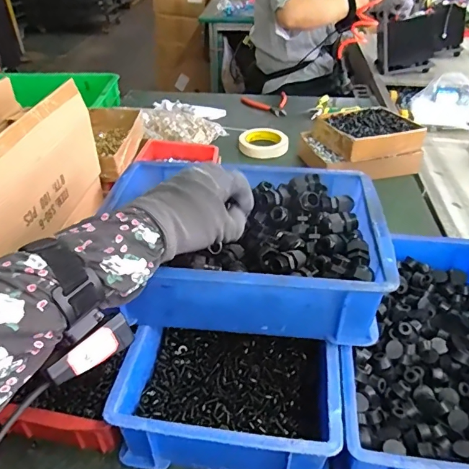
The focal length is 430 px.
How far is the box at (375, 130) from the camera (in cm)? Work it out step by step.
Opposite edges: (319, 142), (420, 125)
Real size parallel to the image plane ≈ 20.1 cm
Size in the image = √((420 − 319)² + (142 − 125)²) = 102 px
Depth = focal length × real size / size in the image = 430 × 20.1 / 102 = 84.7 cm
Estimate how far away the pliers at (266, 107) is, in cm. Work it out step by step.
Opposite edges: (240, 101), (287, 99)
Real size parallel to the image plane ≈ 12.3 cm
Size in the image = √((287 − 240)² + (101 − 99)²) = 47 px
Depth = focal length × real size / size in the image = 430 × 12.3 / 47 = 112.5 cm
